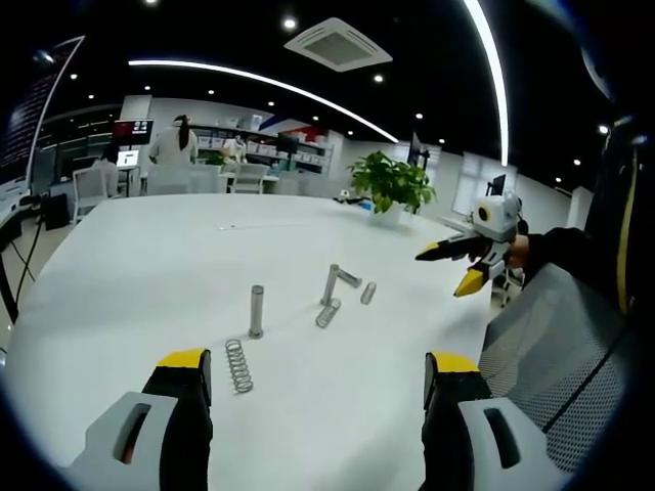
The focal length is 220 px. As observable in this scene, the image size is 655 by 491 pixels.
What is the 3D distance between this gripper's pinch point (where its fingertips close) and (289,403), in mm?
75

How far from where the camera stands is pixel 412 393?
166 millimetres

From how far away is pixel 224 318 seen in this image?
0.728 ft

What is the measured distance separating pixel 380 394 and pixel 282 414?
0.090 metres

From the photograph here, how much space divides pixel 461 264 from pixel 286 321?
2.158ft

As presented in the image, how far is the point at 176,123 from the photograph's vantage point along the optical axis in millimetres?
1657

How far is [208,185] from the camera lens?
3.589ft

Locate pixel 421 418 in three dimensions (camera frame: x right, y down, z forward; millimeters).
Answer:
(87, 147, 136)

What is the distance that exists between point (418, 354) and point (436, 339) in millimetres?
53

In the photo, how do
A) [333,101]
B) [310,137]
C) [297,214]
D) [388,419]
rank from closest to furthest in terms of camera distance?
[388,419]
[297,214]
[333,101]
[310,137]

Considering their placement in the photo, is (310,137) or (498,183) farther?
(310,137)

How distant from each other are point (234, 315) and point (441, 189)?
5.903 metres

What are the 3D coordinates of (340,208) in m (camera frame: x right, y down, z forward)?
(0.101, -0.268, 1.252)

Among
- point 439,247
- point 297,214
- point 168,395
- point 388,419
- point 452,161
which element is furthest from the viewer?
point 452,161

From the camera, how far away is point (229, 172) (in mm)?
3083

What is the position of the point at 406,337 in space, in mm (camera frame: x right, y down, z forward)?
(108, 108, 251)

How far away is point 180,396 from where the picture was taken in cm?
5.4

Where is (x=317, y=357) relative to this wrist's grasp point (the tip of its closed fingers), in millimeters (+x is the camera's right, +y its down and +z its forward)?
(-9, 46, 84)

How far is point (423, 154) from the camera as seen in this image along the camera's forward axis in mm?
2218

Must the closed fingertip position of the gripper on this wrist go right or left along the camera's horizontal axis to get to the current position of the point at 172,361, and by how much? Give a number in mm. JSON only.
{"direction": "left", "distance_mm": 73}

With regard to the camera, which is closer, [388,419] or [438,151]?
[388,419]

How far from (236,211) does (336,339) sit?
0.630 meters

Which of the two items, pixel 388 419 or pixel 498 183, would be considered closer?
pixel 388 419

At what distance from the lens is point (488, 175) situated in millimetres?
4006

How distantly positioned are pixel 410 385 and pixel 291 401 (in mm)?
119

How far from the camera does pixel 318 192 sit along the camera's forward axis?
2.072 m

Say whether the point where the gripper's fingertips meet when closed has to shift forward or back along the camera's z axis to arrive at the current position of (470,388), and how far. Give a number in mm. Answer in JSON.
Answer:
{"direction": "back", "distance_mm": 54}
